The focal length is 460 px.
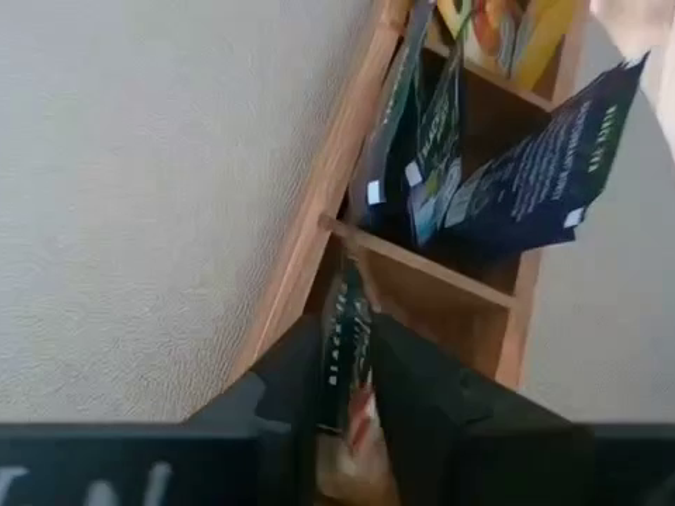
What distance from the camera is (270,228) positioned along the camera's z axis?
0.573 ft

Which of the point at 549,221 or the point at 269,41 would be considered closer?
the point at 549,221

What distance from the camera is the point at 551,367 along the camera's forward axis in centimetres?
20.0

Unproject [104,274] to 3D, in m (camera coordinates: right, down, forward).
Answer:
(-0.081, 0.008, 0.152)

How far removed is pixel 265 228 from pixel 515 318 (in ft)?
0.304

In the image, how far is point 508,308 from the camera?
0.140 meters

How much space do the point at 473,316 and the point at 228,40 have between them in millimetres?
147

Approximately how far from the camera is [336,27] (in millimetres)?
207

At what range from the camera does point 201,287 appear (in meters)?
0.161

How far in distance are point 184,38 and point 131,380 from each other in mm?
135

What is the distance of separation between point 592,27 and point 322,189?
8.82 inches

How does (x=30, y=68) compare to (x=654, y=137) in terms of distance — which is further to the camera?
(x=654, y=137)

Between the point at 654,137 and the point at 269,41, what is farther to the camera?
the point at 654,137

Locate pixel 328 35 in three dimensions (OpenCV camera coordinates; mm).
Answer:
(-5, -97, 205)

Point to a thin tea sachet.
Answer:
(343, 338)

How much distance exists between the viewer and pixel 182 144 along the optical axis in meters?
0.171

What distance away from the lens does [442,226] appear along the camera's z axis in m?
0.161

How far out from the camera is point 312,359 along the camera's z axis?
8.4 cm
